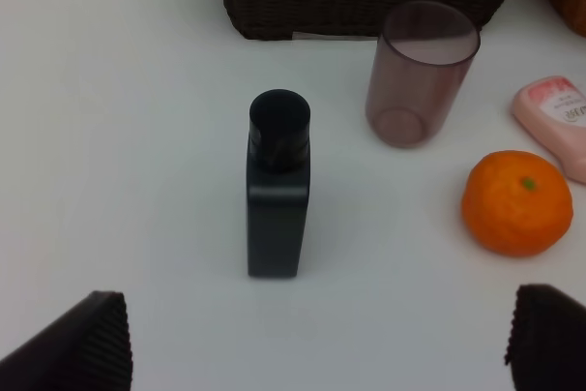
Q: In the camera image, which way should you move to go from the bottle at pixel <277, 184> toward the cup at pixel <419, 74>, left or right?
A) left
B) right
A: B) right
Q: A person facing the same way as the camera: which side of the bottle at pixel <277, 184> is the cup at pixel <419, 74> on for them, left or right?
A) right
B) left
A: A) right
